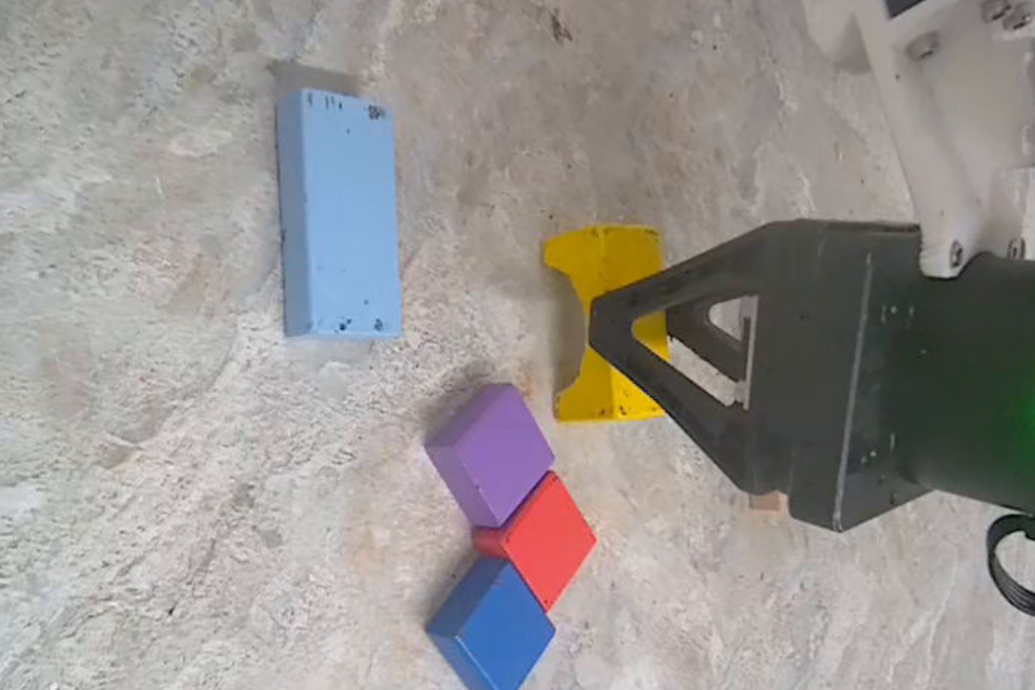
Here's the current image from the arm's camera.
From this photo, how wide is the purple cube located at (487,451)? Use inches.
1.3

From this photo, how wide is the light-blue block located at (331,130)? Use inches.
1.2

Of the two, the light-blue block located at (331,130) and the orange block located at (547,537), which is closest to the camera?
light-blue block

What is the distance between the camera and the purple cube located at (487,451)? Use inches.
11.6

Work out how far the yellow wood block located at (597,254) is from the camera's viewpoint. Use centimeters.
33.3

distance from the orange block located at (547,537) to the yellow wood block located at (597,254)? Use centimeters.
9.1

